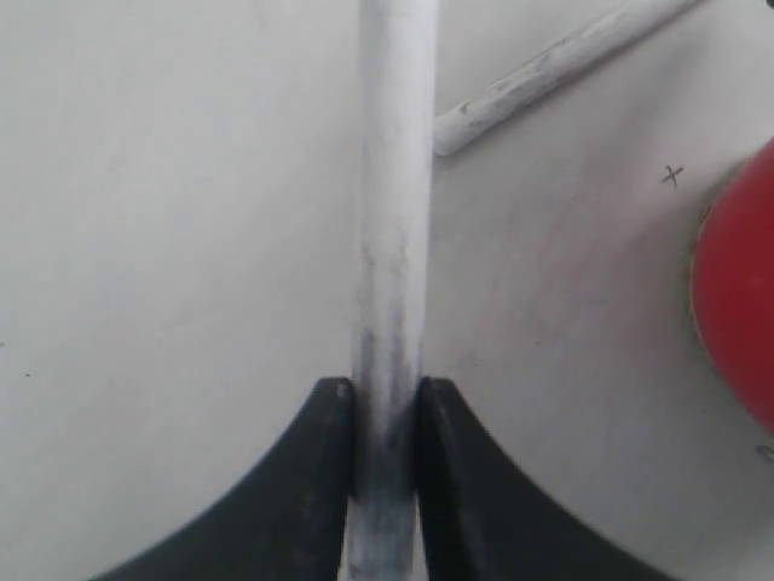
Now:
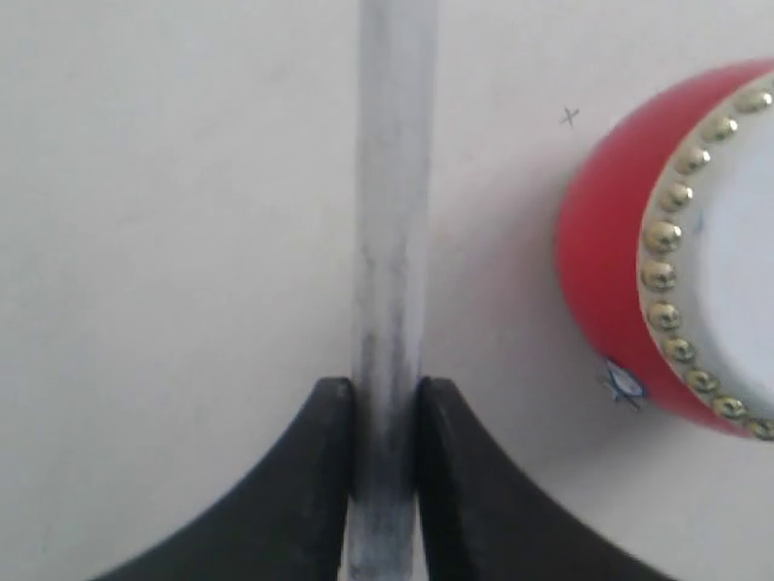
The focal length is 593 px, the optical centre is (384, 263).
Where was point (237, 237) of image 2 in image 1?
[301, 332]
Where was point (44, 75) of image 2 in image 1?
[85, 164]
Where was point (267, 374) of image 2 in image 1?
hidden
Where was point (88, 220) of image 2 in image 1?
[136, 321]
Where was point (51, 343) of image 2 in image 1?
[96, 461]
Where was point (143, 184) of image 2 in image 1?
[195, 278]
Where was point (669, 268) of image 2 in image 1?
out of view
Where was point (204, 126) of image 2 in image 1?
[262, 210]
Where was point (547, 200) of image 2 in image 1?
[655, 274]
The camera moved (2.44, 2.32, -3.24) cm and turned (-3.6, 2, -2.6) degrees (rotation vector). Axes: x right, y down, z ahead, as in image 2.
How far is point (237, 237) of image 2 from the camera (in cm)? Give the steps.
Same point in image 1: (301, 332)
Lens distortion: small
Corrected for the turn = (301, 332) rotated by (3.6, -2, 2.6) degrees = (278, 290)
Parallax in y = 290 − 237 = 53 px
Pixels from centre = 290 − 263 = 27 px
Depth = (focal length × move down − pixels from centre × move ahead) / parallax = (593 × 2.32 − 27 × (-3.24)) / 53 = (1375.76 − (-87.48)) / 53 = 1463.24 / 53 = 27.6 cm
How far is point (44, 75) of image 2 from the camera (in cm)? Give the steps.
Same point in image 1: (85, 164)
Lens distortion: small
Corrected for the turn = (85, 164) rotated by (3.6, -2, 2.6) degrees = (60, 109)
Parallax in y = 109 − 75 = 34 px
Pixels from centre = 109 − 263 = -154 px
Depth = (focal length × move down − pixels from centre × move ahead) / parallax = (593 × 2.32 − (-154) × (-3.24)) / 34 = (1375.76 − 498.96) / 34 = 876.8 / 34 = 25.8 cm
